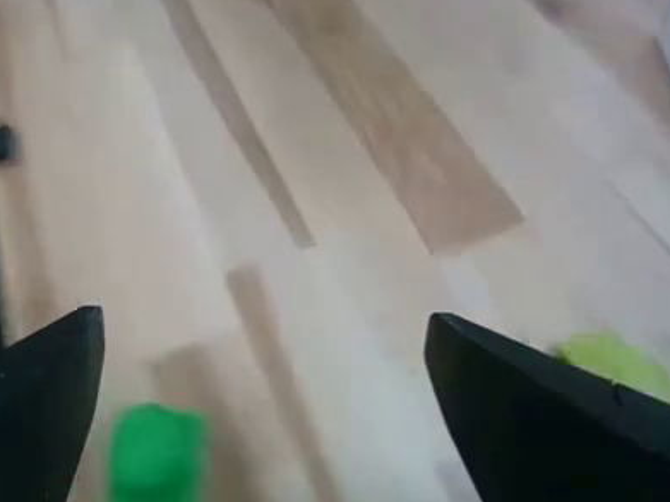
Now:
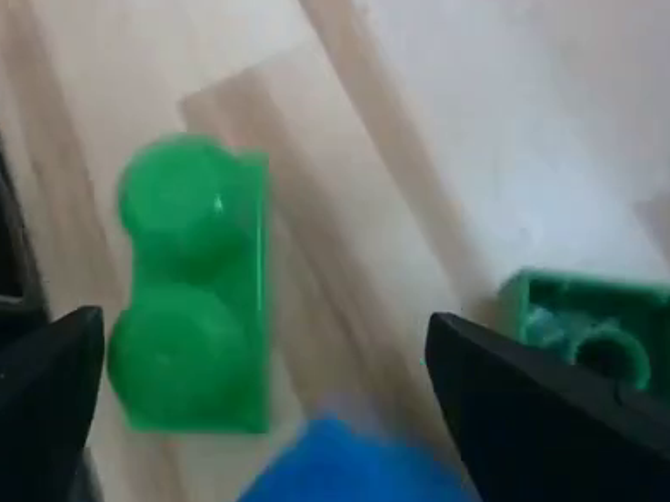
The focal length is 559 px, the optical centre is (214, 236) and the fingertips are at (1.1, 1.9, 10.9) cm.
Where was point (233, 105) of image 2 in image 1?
[184, 371]
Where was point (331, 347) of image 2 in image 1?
out of view
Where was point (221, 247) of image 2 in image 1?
[171, 484]
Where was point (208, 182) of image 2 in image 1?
[168, 438]
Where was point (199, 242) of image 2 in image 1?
[158, 480]
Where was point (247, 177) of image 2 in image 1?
[193, 435]
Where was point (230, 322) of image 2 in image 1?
out of view
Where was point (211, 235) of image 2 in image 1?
[166, 475]
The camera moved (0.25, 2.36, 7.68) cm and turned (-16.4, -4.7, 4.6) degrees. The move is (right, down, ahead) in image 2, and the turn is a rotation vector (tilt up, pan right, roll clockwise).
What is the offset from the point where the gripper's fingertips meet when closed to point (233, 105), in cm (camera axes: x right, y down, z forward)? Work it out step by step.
In image 1: (184, 371)
Lens distortion: small
With the camera's turn undone = (184, 371) rotated by (16.4, 4.7, -4.6) degrees = (235, 209)
Shift in y = 209 - 105 = 104 px
Pixels from centre = 209 - 236 = -27 px
Depth = (focal length * move down - pixels from centre * move ahead) / shift = (559 * 2.36 - (-27) * 7.68) / 104 = (1319.24 - (-207.36)) / 104 = 1526.6 / 104 = 14.7 cm
Right of the camera = (x - centre x) * depth / focal length = (233 - 214) * 14.7 / 559 = 0.5 cm
Down from the camera = (y - centre y) * depth / focal length = (105 - 236) * 14.7 / 559 = -3.4 cm
Offset = (right, down, depth) - fingertips = (0.5, -3.4, 14.7) - (1.1, 1.9, 10.9) = (-0.6, -5.3, 3.8) cm
Is that point where the fingertips would close? no
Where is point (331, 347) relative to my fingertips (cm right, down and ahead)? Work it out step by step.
In image 1: out of view, so can't triangulate
Estimated depth: about 13.1 cm
Right of the camera = (x - centre x) * depth / focal length = (331 - 214) * 13.1 / 559 = 2.7 cm
Down from the camera = (y - centre y) * depth / focal length = (347 - 236) * 13.1 / 559 = 2.6 cm
Offset = (right, down, depth) - fingertips = (2.7, 2.6, 13.1) - (1.1, 1.9, 10.9) = (1.6, 0.7, 2.2) cm
Is that point where the fingertips would close? no
